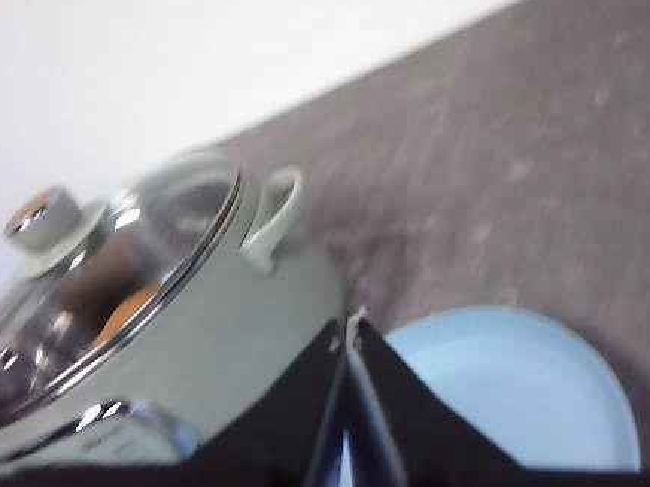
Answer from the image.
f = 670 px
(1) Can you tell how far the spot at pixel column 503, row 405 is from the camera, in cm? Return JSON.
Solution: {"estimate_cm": 34.8}
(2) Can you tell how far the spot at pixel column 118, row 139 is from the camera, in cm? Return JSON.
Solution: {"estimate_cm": 104.2}
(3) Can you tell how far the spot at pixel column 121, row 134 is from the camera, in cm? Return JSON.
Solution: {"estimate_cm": 103.3}
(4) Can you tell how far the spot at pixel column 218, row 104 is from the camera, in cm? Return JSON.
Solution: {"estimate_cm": 95.4}
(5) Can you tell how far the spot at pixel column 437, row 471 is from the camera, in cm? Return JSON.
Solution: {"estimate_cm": 7.3}
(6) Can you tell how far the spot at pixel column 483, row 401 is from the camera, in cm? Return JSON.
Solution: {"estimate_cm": 35.6}
